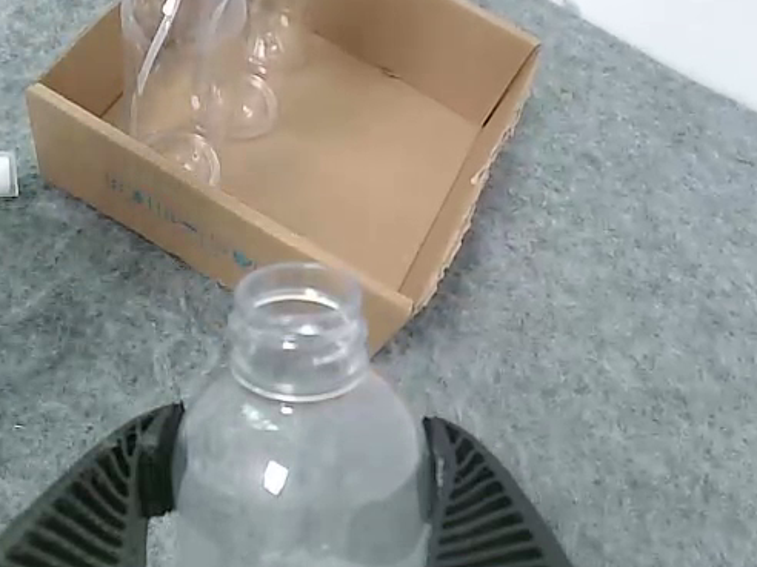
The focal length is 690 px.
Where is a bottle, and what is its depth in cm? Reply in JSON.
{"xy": [303, 466], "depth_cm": 11.3}
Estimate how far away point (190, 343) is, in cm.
27.1
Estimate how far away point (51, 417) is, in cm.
24.6
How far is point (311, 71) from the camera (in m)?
0.350
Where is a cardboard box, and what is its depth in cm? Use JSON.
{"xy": [365, 182], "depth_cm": 32.6}
